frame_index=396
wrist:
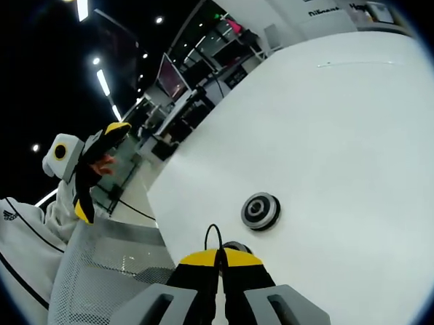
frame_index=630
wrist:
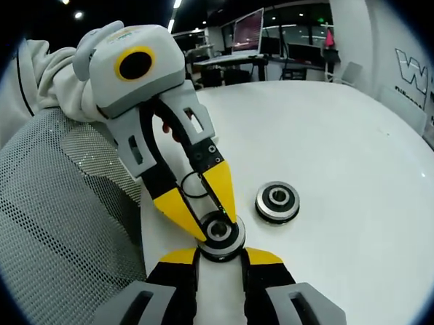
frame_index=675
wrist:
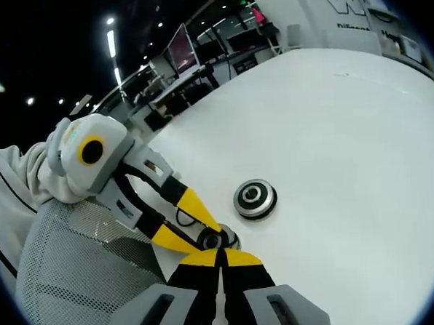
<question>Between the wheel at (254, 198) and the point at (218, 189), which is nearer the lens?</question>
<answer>the wheel at (254, 198)</answer>
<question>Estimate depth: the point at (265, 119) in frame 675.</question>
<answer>approx. 26.4 cm</answer>
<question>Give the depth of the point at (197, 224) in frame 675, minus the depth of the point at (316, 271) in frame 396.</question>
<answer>9.1 cm</answer>
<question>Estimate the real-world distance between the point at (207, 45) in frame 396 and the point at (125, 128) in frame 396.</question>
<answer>approx. 421.6 cm</answer>
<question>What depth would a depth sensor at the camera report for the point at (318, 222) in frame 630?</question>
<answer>approx. 12.0 cm</answer>
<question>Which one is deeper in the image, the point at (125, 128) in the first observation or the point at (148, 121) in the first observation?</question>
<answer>the point at (148, 121) in the first observation</answer>
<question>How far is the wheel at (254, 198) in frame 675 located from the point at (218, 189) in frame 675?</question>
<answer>approx. 6.7 cm</answer>
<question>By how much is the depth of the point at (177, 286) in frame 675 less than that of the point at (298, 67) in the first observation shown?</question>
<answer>33.4 cm</answer>
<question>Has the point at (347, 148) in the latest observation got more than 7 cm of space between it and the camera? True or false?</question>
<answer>true</answer>
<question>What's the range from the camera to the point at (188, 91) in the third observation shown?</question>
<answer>approx. 279.8 cm</answer>
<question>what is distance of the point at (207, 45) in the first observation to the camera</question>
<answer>approx. 313.5 cm</answer>
